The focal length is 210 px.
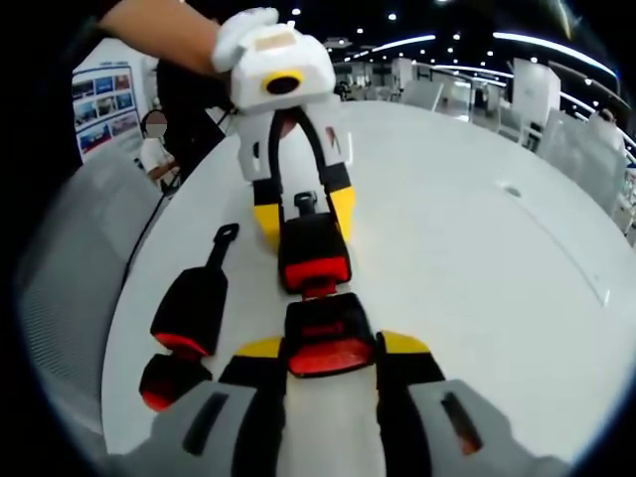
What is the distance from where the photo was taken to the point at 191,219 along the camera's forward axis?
0.864ft

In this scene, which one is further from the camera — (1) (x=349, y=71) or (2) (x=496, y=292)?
(1) (x=349, y=71)

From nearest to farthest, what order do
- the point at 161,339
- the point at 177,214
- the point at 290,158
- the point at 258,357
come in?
1. the point at 258,357
2. the point at 161,339
3. the point at 177,214
4. the point at 290,158

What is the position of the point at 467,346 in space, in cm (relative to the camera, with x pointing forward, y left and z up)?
(10.7, -9.7, -7.0)

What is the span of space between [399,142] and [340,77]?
5984mm

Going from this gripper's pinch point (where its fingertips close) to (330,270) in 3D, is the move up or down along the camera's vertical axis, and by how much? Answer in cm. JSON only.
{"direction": "up", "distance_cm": 4.3}

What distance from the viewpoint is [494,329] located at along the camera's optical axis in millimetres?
109

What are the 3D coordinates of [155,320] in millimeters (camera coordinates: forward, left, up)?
(107, 121, -55)

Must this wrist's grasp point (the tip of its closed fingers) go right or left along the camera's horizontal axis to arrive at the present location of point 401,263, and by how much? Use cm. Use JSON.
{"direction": "right", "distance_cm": 6.0}

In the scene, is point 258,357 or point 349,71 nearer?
point 258,357

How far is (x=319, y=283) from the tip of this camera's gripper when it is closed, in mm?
40

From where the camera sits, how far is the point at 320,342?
0.331 ft

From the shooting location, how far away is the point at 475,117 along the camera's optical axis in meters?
3.30

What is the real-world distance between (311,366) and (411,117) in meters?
0.88

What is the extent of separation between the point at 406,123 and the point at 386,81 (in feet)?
17.97

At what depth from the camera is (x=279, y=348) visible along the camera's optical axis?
0.299 ft

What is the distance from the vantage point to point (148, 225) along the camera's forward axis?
0.911 ft

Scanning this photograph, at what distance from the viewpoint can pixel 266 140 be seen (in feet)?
0.48

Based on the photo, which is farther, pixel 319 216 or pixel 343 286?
pixel 319 216

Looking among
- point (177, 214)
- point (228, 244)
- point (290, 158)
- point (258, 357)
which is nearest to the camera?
point (258, 357)

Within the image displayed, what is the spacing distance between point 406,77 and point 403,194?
5987mm

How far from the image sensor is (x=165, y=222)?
27.4cm

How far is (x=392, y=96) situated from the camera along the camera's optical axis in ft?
13.04

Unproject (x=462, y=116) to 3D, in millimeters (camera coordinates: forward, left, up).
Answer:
(3485, -3237, 3001)

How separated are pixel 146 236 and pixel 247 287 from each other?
0.835 ft

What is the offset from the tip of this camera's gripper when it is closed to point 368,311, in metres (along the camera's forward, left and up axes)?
(0.014, -0.026, 0.015)

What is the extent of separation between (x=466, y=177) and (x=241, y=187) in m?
0.37
